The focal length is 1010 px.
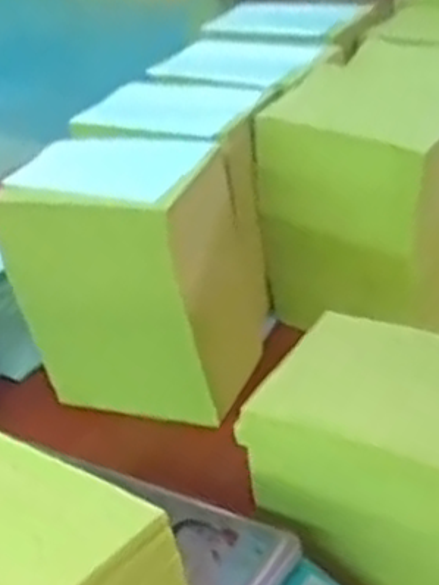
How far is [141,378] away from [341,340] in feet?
0.805

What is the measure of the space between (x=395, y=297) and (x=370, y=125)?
163mm

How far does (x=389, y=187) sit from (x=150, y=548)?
1.567 ft

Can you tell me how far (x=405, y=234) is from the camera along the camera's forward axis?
0.886 metres

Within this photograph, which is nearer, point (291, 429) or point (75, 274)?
point (291, 429)

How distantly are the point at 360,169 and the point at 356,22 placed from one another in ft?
0.940

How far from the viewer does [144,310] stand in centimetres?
81.9

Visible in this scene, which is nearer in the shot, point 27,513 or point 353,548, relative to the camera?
point 27,513

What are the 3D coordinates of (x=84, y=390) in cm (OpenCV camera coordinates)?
(-12.0, 8.7, 89.4)

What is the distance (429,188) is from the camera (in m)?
0.858

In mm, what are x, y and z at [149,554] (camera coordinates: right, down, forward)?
(-33, 121, 456)

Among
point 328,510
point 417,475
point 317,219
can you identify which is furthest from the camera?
point 317,219

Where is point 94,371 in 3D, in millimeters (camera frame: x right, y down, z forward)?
(-108, 69, 877)

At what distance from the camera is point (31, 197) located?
0.782 m

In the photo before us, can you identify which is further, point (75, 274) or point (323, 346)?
point (75, 274)

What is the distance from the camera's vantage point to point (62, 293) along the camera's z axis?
32.87 inches

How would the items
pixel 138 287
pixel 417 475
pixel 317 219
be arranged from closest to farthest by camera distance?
pixel 417 475 → pixel 138 287 → pixel 317 219

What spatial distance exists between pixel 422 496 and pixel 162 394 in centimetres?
32.6

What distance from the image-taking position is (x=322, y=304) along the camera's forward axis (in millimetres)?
958

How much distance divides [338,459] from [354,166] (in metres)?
0.312

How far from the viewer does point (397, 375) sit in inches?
25.43

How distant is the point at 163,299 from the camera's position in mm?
808

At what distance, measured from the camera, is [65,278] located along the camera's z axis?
82.2cm
